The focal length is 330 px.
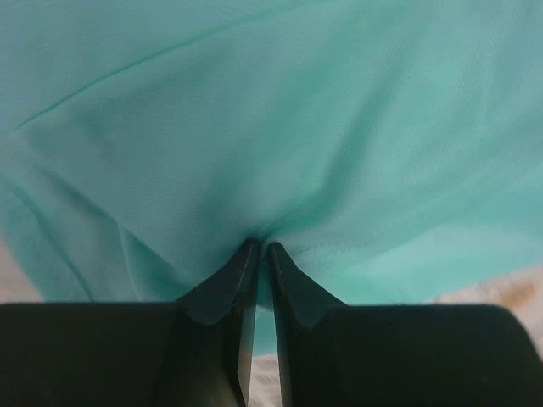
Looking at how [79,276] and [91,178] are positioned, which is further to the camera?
[79,276]

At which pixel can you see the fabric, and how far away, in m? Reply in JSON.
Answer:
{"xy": [254, 153], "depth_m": 0.136}

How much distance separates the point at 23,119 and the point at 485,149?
183mm

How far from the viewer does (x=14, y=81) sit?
106 mm

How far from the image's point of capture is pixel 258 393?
0.21 m

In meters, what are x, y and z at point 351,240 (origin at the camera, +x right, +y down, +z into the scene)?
(0.042, 0.016, 0.160)

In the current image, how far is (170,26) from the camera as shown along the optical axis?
10.7 cm

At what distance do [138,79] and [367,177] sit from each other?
0.321 feet

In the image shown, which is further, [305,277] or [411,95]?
[411,95]

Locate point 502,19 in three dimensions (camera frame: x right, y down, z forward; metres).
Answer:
(0.083, -0.065, 0.115)

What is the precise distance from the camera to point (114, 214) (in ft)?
0.45

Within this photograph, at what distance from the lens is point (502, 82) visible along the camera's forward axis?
0.13m

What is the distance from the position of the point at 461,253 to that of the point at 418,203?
0.188 ft

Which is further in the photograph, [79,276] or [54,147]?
[79,276]

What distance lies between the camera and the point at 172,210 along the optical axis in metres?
0.14

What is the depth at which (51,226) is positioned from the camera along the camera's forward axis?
0.14 metres

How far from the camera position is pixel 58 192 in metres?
0.13
